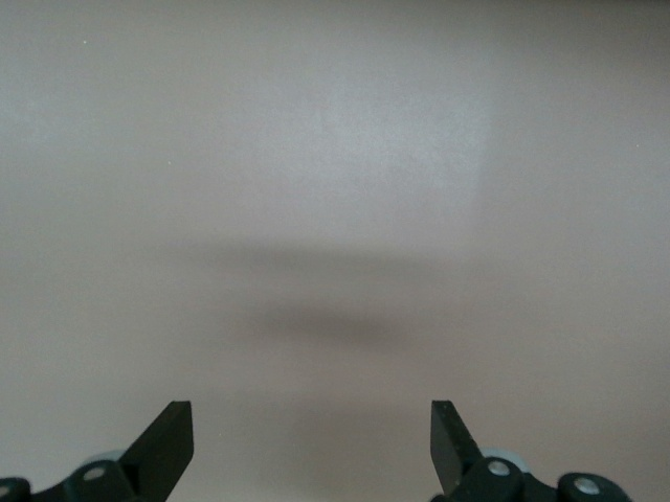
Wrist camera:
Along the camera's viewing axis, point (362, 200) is 0.503 m out.
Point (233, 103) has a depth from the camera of 0.488 m.
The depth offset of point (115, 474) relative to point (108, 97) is -0.388 m.
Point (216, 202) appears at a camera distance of 0.509 m.
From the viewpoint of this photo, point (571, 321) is 0.519 m away.
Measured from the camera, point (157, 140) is 0.498 m away.
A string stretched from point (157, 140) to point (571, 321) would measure 0.571 m.
